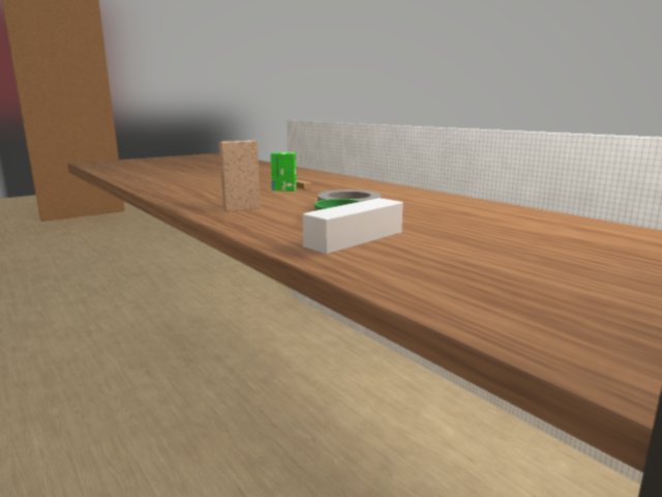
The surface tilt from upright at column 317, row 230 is 0 deg.
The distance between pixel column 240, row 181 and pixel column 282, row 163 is 20.3 centimeters.
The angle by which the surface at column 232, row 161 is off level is 90 deg.
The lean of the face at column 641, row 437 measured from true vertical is 0 deg.
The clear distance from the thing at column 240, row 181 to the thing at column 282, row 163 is 16.7 centimeters.
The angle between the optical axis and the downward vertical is 74 deg.
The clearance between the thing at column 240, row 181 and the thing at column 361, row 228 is 23.9 centimeters.
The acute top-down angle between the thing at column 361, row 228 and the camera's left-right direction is 44 deg.
